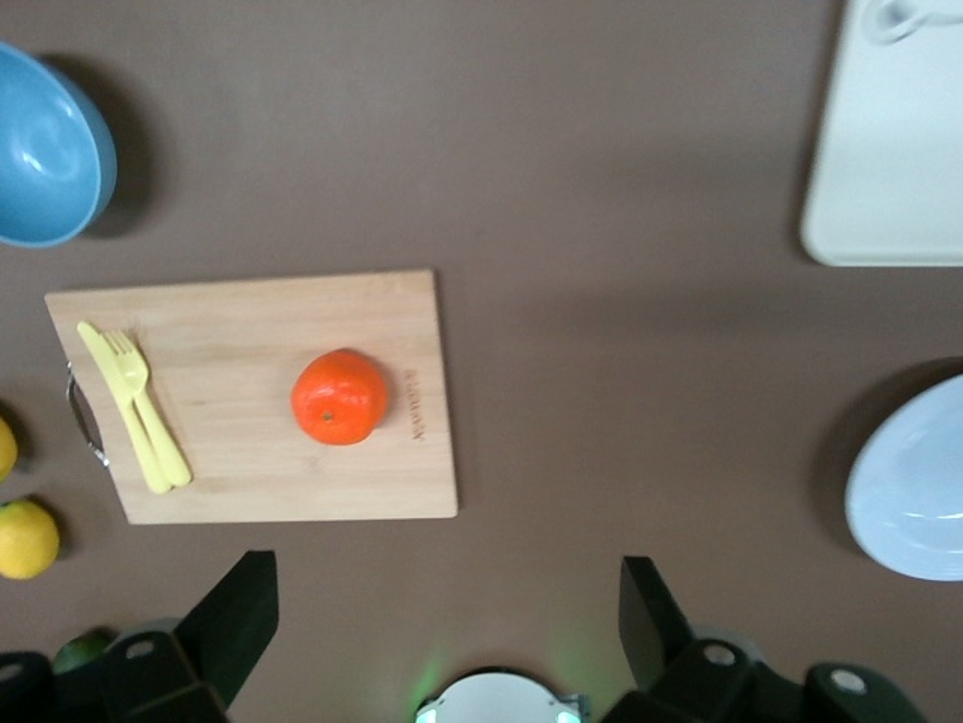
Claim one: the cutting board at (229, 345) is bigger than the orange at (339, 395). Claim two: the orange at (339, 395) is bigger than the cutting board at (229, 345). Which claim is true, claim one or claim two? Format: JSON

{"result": "claim one"}

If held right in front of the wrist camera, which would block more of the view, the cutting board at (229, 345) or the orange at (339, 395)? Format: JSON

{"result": "the cutting board"}

